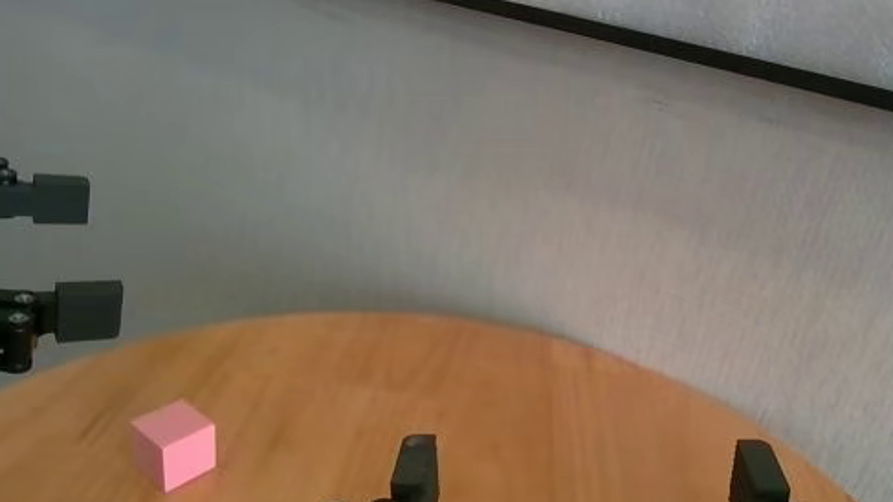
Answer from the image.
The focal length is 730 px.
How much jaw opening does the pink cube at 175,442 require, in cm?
4.3 cm

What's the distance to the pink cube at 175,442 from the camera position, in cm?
37.0 cm

